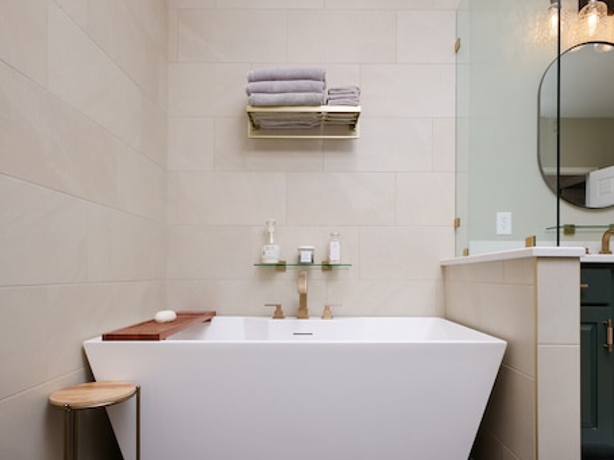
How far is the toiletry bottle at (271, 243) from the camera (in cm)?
228.7
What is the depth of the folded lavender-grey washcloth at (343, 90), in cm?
215.6
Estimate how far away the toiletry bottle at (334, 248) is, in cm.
231.4
